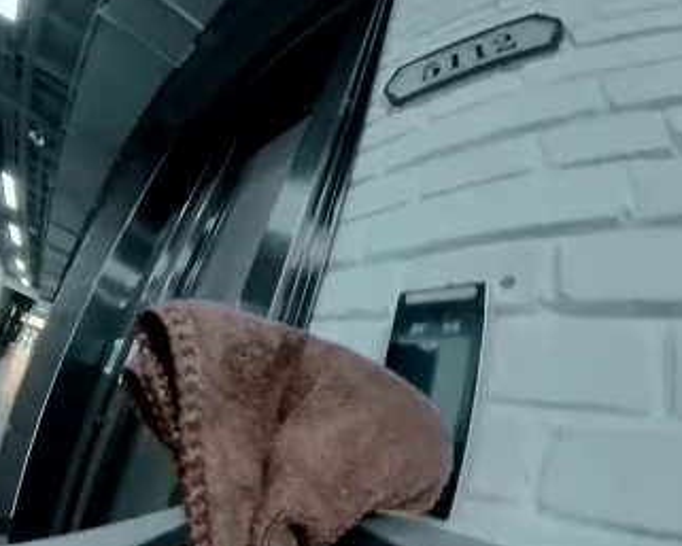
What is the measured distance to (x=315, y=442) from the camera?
0.232 feet

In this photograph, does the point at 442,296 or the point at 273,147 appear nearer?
the point at 442,296

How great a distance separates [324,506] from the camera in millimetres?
62

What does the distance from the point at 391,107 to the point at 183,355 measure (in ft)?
1.710

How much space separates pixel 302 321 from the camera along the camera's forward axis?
346 millimetres

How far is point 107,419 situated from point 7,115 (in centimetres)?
377.9

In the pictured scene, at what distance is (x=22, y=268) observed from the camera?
4.312 m

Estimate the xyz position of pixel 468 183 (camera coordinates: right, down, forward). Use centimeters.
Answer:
(12.8, -9.1, 32.6)

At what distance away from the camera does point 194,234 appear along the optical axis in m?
1.203

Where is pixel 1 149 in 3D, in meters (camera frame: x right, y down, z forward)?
(-4.064, -1.835, 2.655)

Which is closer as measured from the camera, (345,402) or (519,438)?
(345,402)

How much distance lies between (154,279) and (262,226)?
582 millimetres

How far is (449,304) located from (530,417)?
9.5cm

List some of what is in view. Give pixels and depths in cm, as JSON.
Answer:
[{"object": "bunched cloth", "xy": [281, 479], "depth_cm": 6.3}]

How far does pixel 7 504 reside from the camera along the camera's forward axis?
3.163 ft

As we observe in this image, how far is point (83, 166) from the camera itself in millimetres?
2563

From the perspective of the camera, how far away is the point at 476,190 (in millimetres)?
315

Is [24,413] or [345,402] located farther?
[24,413]
